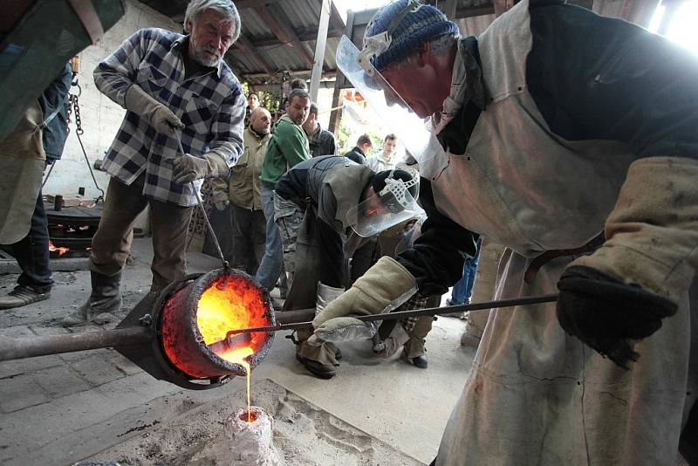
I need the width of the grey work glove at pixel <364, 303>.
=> 13 centimetres wide.
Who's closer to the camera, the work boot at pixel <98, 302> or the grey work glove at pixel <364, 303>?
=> The grey work glove, I think.
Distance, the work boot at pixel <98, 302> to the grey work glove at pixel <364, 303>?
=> About 156 centimetres.
